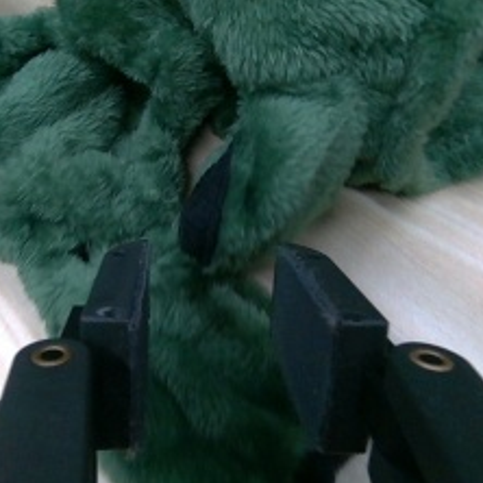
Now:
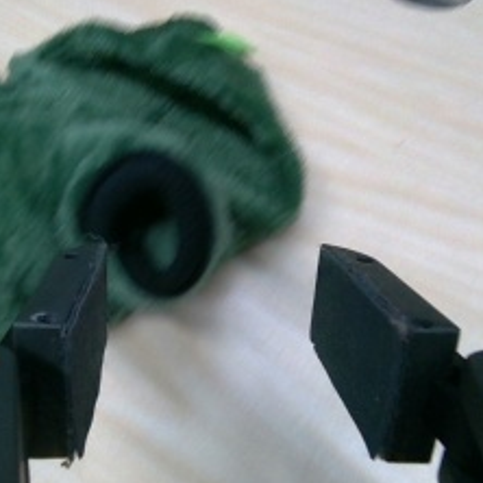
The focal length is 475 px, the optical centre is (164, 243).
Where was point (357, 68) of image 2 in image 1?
out of view
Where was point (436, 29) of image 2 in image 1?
out of view
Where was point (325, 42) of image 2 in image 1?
out of view
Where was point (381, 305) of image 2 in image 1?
on the gripper
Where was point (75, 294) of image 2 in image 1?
on the gripper
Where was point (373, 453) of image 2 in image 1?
on the gripper
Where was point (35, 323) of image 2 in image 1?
on the gripper
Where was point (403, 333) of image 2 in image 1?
on the gripper
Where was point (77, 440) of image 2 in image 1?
on the gripper
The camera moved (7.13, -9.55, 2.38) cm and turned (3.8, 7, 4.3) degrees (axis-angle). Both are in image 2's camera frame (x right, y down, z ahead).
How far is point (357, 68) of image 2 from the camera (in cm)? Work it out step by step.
Same point in image 1: out of view, so can't triangulate
Depth by eye ≈ 23.9 cm
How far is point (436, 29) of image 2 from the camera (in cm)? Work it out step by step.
Same point in image 1: out of view, so can't triangulate
Depth by eye ≈ 25.1 cm
